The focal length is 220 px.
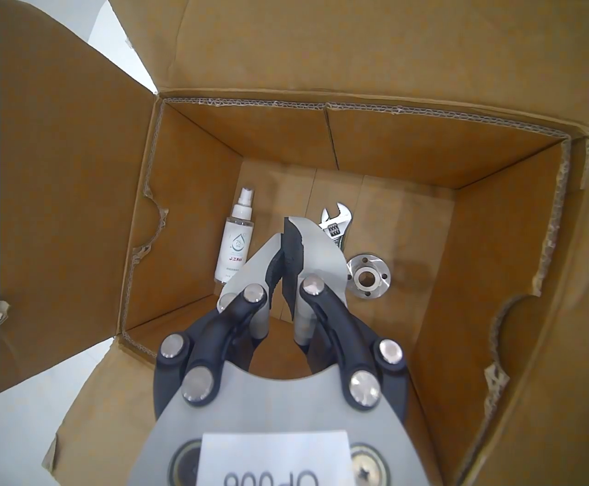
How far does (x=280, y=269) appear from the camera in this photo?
0.12m

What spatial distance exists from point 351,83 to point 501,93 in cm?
7.6

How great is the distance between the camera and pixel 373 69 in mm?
112

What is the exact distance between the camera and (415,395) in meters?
0.22

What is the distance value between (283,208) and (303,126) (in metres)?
0.15

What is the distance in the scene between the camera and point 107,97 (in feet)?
0.47

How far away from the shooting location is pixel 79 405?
17.4 cm

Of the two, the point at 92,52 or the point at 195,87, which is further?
the point at 195,87

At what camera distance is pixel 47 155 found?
0.12 m

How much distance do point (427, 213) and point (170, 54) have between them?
29.6 cm

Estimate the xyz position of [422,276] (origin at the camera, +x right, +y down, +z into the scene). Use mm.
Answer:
(169, 52, 265)

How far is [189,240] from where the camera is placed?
0.879 ft

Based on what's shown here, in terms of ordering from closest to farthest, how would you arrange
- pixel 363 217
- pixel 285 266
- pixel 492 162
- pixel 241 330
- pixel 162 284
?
pixel 241 330 → pixel 285 266 → pixel 492 162 → pixel 162 284 → pixel 363 217

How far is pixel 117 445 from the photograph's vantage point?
0.15m

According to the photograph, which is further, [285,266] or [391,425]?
[285,266]

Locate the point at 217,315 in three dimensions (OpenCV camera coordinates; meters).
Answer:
(-0.025, 0.029, 0.080)

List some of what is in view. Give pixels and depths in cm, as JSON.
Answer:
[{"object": "adjustable wrench", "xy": [338, 221], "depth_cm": 28.5}]
